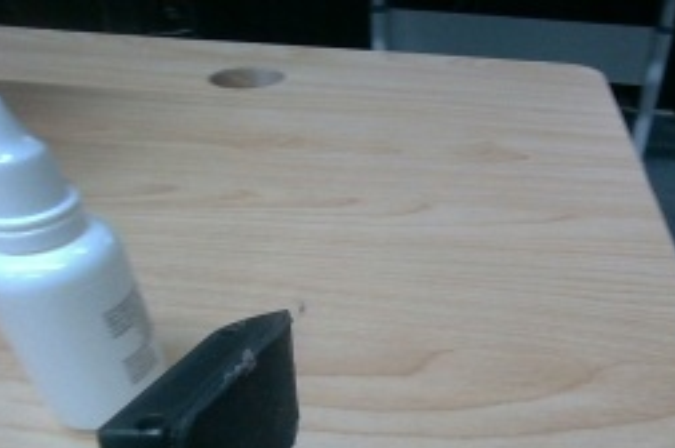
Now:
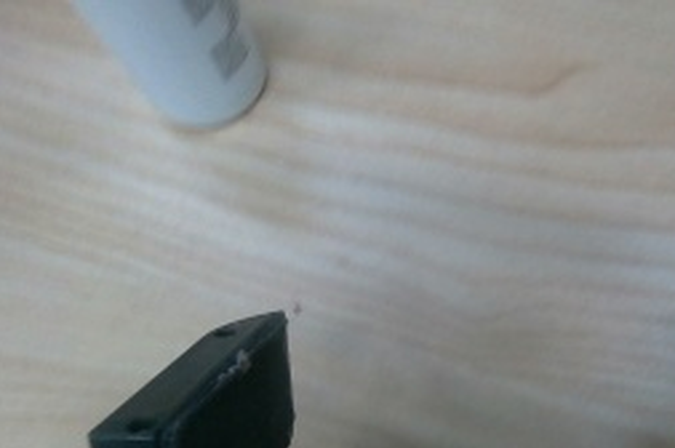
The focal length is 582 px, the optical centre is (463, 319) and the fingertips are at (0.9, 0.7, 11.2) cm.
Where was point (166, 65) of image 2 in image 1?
[80, 374]
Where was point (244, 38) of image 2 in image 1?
[154, 351]
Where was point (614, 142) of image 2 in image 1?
[476, 404]
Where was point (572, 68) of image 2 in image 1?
[432, 354]
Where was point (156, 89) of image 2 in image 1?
[65, 399]
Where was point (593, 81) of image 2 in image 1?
[451, 361]
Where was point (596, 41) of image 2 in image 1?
[447, 334]
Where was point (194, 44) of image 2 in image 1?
[111, 353]
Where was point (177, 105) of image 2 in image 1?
[83, 412]
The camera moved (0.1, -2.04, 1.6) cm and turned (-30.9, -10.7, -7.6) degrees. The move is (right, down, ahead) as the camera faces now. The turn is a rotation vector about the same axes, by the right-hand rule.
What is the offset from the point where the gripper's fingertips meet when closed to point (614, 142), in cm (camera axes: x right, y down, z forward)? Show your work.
Same point in image 1: (476, 404)
Lens distortion: small
Without the rotation = (476, 404) rotated by (30.9, 10.7, 7.6) degrees = (604, 84)
Disparity in y = 84 - 142 = -58 px
Pixels from centre = 84 - 319 = -235 px
Depth = (focal length * move down - pixels from centre * move ahead) / disparity = (582 * (-2.04) - (-235) * 1.6) / (-58) = (-1187.28 - (-376)) / (-58) = -811.28 / (-58) = 14.0 cm
Right of the camera = (x - centre x) * depth / focal length = (614 - 463) * 14.0 / 582 = 3.6 cm
Down from the camera = (y - centre y) * depth / focal length = (142 - 319) * 14.0 / 582 = -4.3 cm
From the fingertips = (right, down, depth) - fingertips = (3.6, -4.3, 14.0) - (0.9, 0.7, 11.2) = (2.7, -5.0, 2.8) cm
Between the fingers? no
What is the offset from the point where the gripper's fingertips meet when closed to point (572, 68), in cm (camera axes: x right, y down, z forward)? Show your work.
Same point in image 1: (432, 354)
Lens distortion: small
Without the rotation = (432, 354) rotated by (30.9, 10.7, 7.6) degrees = (565, 18)
Disparity in y = 18 - 68 = -50 px
Pixels from centre = 18 - 319 = -301 px
Depth = (focal length * move down - pixels from centre * move ahead) / disparity = (582 * (-2.04) - (-301) * 1.6) / (-50) = (-1187.28 - (-481.6)) / (-50) = -705.68 / (-50) = 14.1 cm
Right of the camera = (x - centre x) * depth / focal length = (572 - 463) * 14.1 / 582 = 2.6 cm
Down from the camera = (y - centre y) * depth / focal length = (68 - 319) * 14.1 / 582 = -6.1 cm
From the fingertips = (right, down, depth) - fingertips = (2.6, -6.1, 14.1) - (0.9, 0.7, 11.2) = (1.7, -6.8, 2.9) cm
Between the fingers? no
